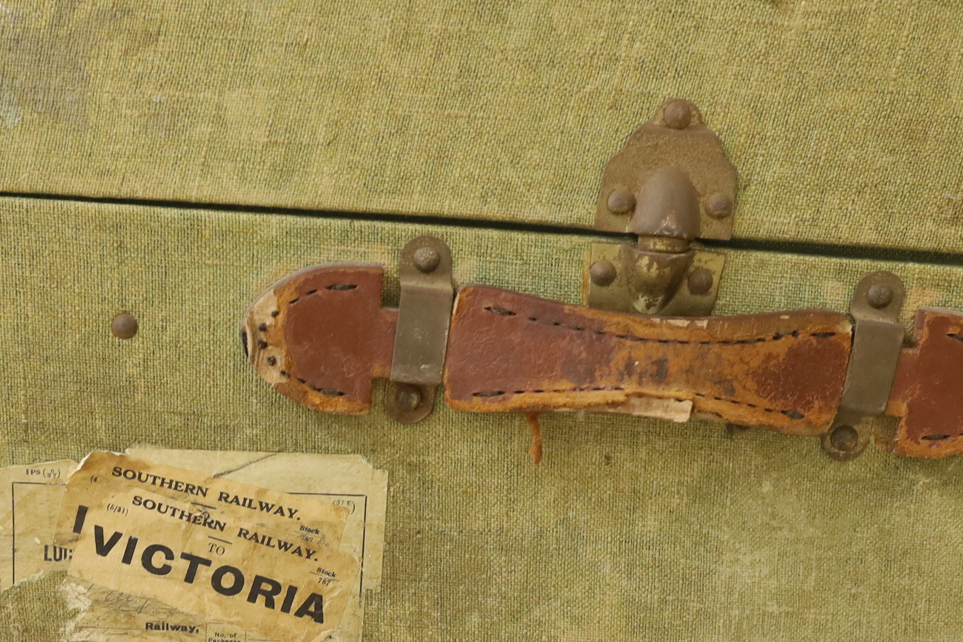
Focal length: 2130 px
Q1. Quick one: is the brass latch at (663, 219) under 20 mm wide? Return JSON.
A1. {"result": false}

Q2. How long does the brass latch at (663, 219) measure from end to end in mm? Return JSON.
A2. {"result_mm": 65}

